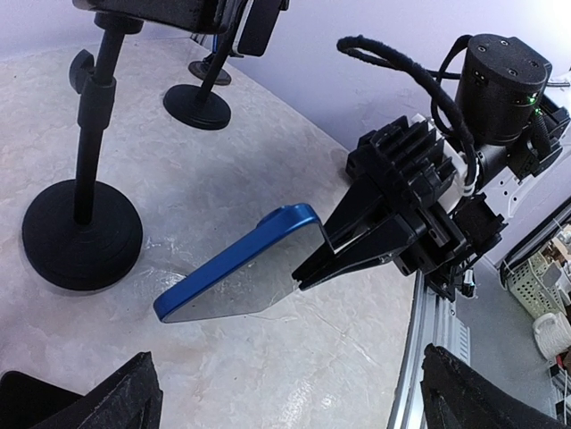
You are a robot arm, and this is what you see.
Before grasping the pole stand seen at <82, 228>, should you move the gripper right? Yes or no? No
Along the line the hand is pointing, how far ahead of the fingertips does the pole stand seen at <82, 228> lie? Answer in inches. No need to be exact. 5 in
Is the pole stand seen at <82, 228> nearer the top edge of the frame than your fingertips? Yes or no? Yes
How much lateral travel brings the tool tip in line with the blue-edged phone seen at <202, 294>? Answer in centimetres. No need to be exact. Left 3 cm
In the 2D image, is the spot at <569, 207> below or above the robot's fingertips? Above
